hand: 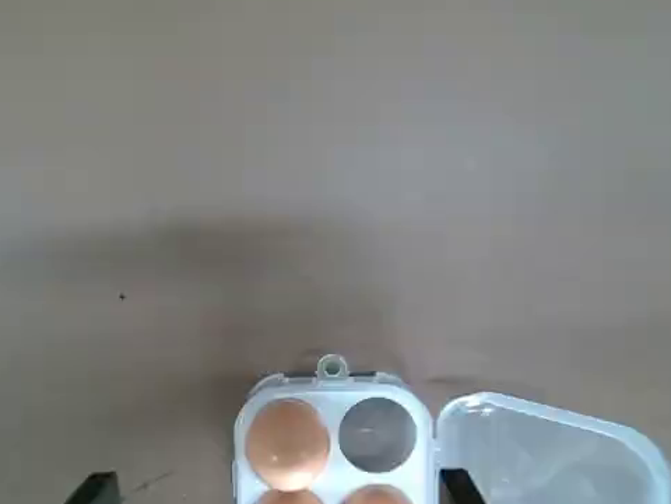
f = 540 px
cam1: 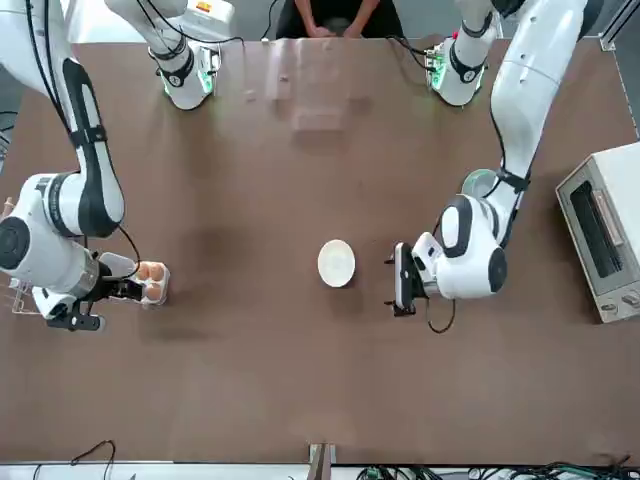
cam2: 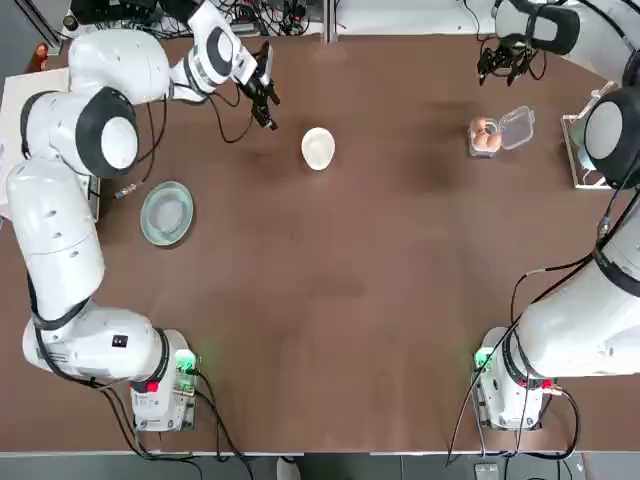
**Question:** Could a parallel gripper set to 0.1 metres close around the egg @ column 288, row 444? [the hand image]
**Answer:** Yes

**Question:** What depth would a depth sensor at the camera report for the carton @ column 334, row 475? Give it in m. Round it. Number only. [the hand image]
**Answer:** 0.28

